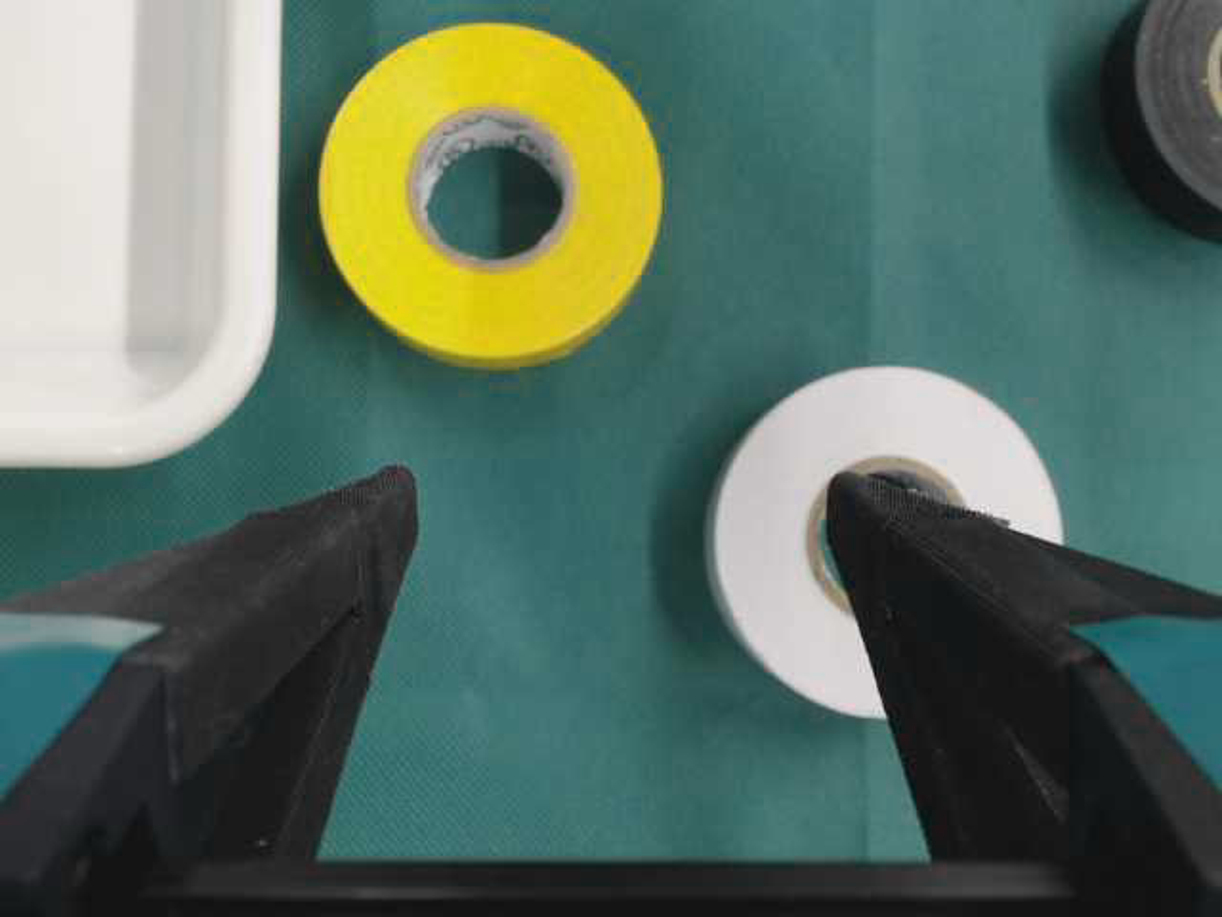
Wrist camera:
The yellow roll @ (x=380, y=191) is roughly 0.075 meters across.
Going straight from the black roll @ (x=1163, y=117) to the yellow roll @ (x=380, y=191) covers 0.174 meters.
